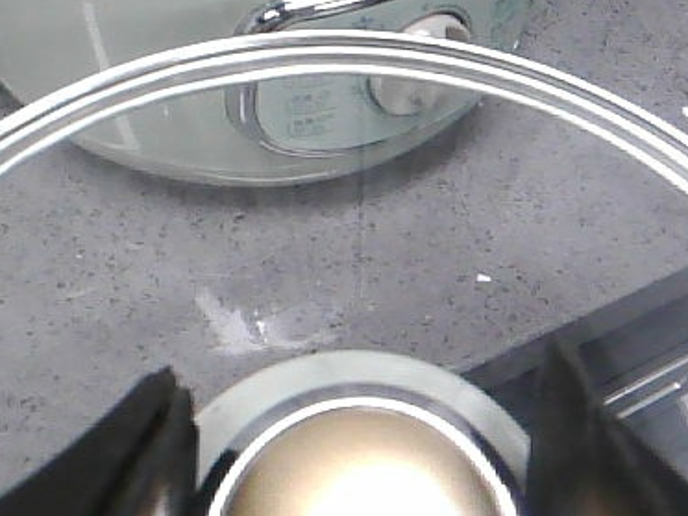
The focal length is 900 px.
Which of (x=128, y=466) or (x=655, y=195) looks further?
(x=655, y=195)

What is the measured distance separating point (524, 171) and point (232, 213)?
12.7cm

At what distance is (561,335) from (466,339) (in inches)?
1.45

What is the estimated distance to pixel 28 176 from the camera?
0.38m

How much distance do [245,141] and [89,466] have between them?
0.23 meters

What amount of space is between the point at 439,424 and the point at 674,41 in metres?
0.38

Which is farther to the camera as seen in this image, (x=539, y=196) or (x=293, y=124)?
(x=539, y=196)

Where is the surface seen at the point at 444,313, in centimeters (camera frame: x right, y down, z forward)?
(3.9, 2.2, 35.1)

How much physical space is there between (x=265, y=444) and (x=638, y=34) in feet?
1.26

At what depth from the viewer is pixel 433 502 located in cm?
10.9

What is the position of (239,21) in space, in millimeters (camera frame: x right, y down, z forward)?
(-32, -73, 280)

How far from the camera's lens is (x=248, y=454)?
111 millimetres

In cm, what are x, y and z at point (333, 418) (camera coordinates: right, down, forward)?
(-0.1, 2.0, 11.3)

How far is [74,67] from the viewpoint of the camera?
31.4 centimetres

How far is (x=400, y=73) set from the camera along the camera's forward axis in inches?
7.66

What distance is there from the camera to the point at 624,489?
0.303 ft

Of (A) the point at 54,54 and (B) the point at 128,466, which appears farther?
(A) the point at 54,54

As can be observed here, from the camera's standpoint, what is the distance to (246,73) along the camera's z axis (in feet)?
0.62

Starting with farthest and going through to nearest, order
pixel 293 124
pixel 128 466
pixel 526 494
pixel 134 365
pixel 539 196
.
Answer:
1. pixel 539 196
2. pixel 134 365
3. pixel 293 124
4. pixel 526 494
5. pixel 128 466

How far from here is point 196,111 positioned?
310 millimetres

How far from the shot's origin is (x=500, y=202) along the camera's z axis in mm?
380

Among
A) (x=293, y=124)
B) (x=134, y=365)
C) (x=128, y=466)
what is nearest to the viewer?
(x=128, y=466)
